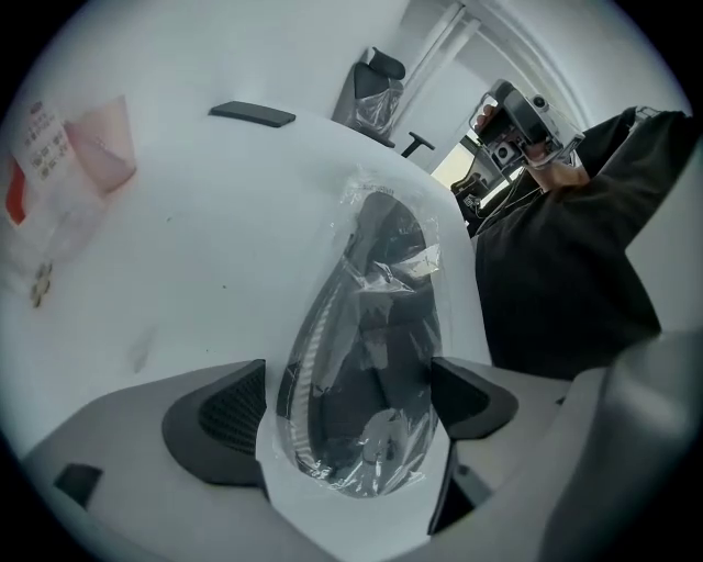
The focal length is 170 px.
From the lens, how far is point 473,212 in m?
1.312

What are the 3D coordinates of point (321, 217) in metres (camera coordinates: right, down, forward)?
(-0.033, -0.066, 0.171)

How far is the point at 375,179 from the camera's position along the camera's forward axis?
24.6 cm

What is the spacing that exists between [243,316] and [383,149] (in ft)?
1.439

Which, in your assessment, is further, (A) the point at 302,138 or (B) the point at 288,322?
(A) the point at 302,138

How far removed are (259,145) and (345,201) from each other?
0.555 feet

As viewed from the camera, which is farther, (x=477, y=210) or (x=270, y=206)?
(x=477, y=210)

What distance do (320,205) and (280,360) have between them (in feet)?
0.524

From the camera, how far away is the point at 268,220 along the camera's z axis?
14.8 centimetres

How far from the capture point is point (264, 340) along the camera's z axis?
0.341ft

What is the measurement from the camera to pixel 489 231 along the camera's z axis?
268 millimetres

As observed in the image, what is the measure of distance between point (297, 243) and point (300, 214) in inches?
1.50

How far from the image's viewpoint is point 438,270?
0.679ft

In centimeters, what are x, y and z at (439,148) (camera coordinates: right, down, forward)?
(94.9, -141.3, 140.5)

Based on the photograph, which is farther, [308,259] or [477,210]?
[477,210]

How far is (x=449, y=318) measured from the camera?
177mm

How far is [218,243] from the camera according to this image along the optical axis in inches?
4.71
